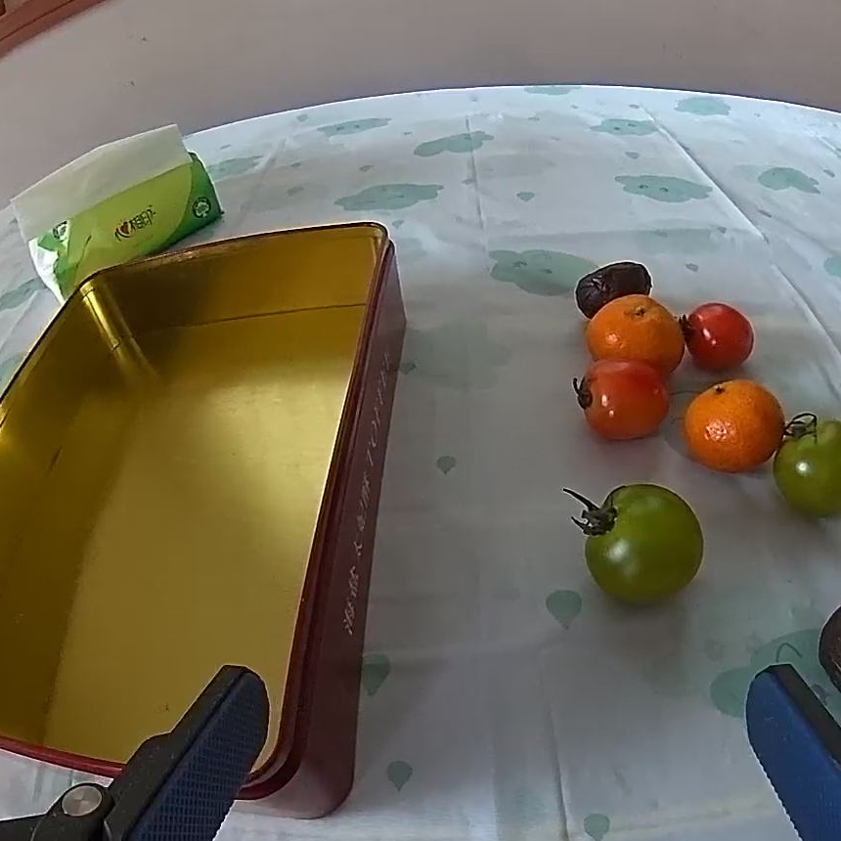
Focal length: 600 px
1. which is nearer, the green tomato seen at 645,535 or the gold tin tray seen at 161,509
green tomato
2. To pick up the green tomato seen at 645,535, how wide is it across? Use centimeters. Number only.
3.6
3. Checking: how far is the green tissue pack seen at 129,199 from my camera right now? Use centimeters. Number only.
30.8
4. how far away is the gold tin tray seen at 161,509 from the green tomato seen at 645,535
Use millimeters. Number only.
189
